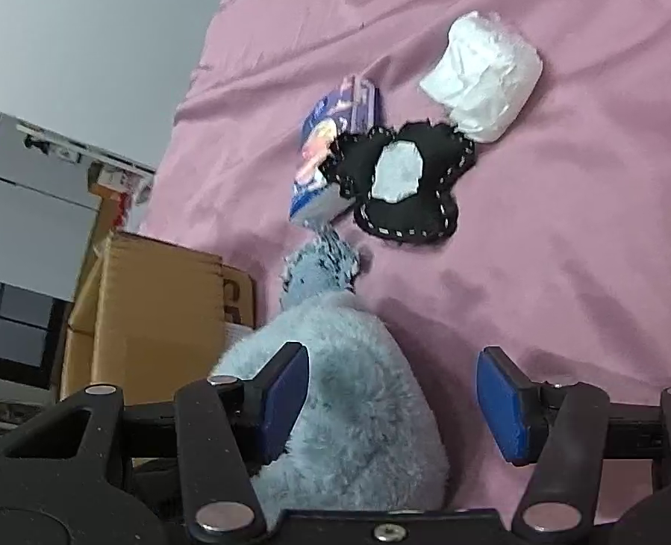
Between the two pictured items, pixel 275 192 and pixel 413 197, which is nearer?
pixel 413 197

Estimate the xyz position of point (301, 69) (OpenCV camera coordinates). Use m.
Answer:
(-0.024, -0.136, 0.358)

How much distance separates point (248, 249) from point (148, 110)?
4.035ft

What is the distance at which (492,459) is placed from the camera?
0.550 ft

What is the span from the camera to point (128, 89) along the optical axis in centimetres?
136.8

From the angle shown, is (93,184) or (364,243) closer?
(364,243)

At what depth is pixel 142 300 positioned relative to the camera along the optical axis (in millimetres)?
295

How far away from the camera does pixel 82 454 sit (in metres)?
0.070

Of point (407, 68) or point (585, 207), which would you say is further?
point (407, 68)

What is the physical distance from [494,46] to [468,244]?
0.074 metres

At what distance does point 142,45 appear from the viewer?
1352 millimetres

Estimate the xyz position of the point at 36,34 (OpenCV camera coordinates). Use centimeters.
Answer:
(-79.0, -58.6, 119.3)

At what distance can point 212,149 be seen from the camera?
1.553 feet

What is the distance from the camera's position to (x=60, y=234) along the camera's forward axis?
2.444 metres

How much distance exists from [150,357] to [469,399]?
173 millimetres

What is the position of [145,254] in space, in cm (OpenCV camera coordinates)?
(-11.0, -0.9, 31.0)

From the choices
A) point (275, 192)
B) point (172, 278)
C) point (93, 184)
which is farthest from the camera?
point (93, 184)

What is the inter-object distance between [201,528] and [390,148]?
18.9 centimetres

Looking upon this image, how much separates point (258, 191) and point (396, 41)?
0.132 meters

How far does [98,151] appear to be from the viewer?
149.3 cm

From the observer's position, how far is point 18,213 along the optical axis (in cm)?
230.3

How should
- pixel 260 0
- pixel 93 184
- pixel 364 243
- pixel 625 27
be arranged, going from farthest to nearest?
pixel 93 184
pixel 260 0
pixel 364 243
pixel 625 27

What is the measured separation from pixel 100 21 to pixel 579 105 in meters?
1.438
